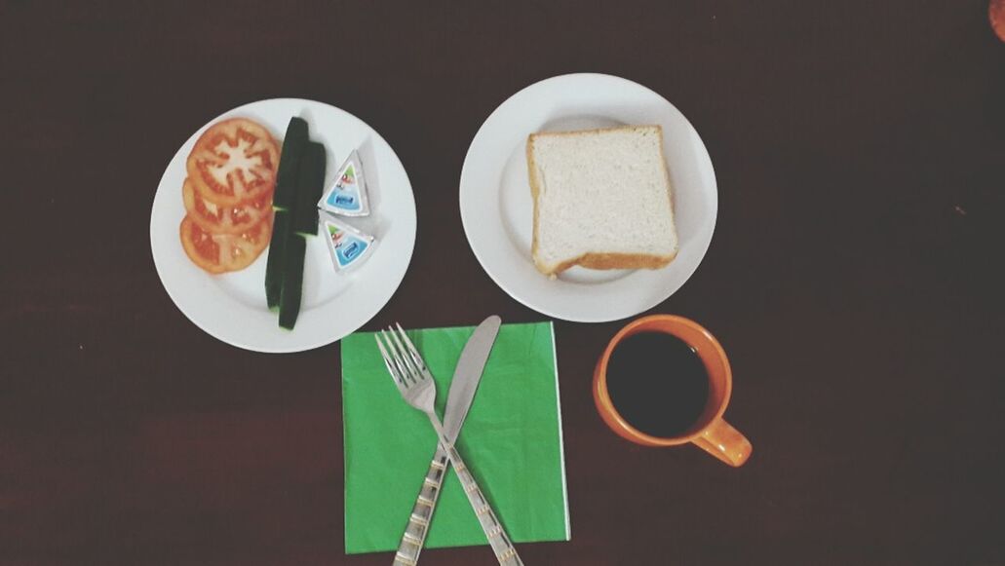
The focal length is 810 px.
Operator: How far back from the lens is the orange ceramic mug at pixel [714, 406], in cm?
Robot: ~55.4 centimeters
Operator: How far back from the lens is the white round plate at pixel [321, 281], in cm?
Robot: ~62.2 centimeters
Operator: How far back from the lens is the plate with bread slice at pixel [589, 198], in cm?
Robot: ~62.7 centimeters
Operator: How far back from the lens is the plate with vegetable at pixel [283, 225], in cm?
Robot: ~61.7 centimeters
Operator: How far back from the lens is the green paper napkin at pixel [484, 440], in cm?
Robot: ~60.9 centimeters
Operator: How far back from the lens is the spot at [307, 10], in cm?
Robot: ~66.4 centimeters
